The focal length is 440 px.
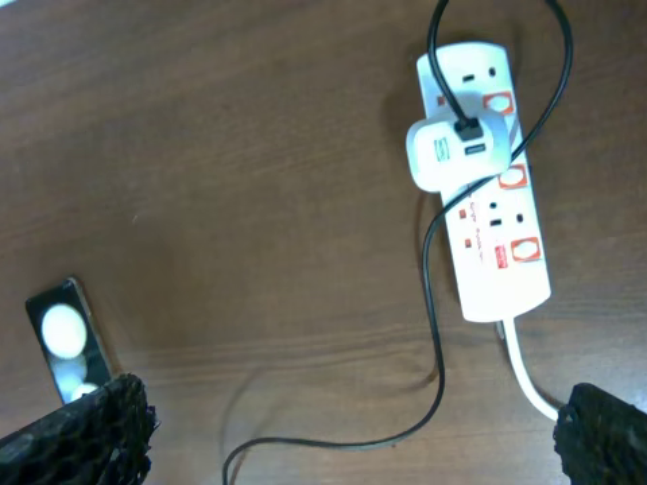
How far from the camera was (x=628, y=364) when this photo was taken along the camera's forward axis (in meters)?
0.31

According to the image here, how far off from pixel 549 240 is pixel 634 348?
0.10 meters

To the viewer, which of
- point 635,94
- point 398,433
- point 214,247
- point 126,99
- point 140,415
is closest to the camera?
point 140,415

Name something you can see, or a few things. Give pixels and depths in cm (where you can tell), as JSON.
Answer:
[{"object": "cable", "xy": [436, 336]}, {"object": "phone", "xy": [65, 334], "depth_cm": 46.8}, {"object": "strip", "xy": [506, 243], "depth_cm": 31.1}, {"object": "adapter", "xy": [452, 148], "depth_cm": 29.0}]

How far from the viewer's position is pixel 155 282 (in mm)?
442

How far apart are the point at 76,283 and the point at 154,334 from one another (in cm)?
10.3

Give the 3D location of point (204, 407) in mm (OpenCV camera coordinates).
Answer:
(-113, 158, 428)

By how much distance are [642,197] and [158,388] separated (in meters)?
0.46

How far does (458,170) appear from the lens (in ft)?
0.95

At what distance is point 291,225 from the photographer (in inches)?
15.50

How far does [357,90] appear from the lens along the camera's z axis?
37.1 centimetres

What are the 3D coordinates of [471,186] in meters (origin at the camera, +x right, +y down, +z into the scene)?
(0.109, -0.041, 0.313)

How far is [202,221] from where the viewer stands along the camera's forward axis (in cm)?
42.3

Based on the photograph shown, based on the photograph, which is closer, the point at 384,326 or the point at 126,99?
the point at 384,326

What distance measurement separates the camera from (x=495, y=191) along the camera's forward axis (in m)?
0.31

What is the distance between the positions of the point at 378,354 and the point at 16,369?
0.40 meters

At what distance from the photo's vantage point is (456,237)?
0.32 metres
